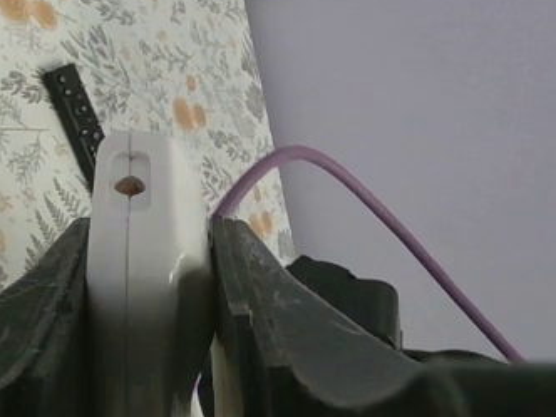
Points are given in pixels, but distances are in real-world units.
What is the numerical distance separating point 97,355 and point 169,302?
14 mm

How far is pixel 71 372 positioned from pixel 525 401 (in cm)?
6.4

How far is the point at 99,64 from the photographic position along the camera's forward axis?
650 millimetres

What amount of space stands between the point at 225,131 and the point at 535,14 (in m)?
0.404

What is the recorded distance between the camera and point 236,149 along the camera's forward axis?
889mm

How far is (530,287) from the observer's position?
0.899 metres

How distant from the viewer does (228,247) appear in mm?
122

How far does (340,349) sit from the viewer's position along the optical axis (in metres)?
0.083

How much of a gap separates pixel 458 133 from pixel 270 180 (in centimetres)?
24.4

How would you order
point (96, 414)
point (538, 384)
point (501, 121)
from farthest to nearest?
1. point (501, 121)
2. point (96, 414)
3. point (538, 384)

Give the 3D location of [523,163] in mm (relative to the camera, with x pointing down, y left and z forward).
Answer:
(-57, -288, 908)

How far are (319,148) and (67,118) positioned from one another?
491 mm

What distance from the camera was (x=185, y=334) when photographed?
0.114 meters

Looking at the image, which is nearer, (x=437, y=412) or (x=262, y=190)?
(x=437, y=412)

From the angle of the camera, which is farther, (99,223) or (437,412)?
(99,223)

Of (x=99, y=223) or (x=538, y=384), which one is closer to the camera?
(x=538, y=384)

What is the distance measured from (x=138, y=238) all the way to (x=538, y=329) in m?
0.856

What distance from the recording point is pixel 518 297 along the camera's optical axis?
904 mm

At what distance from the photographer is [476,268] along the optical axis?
0.923 meters

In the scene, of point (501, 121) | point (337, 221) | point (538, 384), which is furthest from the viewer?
point (337, 221)

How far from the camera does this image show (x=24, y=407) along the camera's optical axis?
5.9 centimetres

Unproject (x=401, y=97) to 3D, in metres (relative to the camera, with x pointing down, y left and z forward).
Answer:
(-0.147, -0.157, 0.969)

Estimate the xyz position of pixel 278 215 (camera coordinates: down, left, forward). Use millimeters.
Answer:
(7, 3, 963)
